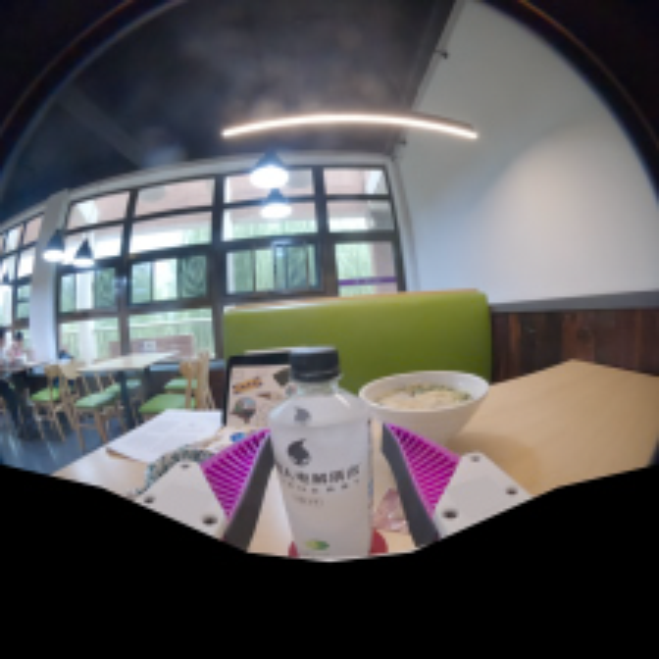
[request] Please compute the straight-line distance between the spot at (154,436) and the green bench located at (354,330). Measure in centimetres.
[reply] Around 90 cm, point to point.
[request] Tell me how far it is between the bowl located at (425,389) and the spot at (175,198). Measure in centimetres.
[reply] About 365 cm.
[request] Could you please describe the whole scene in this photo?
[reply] The photo shows the inside of what looks like a restaurant, with wooden tables, chairs with green seats, a green padded bench and large windows along one wall. In front, a clear bottle with a dark cap stands between two gripper fingers with purple ribbed pads, and a white bowl of food sits on the table behind it. Lamps hang from a dark ceiling, and a long curved light glows above.
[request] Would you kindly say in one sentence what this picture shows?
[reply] A gripper is positioned around a bottle on a table in a dining area, with a bowl of food, a green padded seat and large windows beyond.
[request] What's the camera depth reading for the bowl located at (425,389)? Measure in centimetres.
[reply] It's roughly 42 cm from the lens.
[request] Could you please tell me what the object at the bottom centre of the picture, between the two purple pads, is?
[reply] A clear bottle with a dark cap
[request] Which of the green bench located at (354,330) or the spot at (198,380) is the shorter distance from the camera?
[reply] I'd say the green bench located at (354,330).
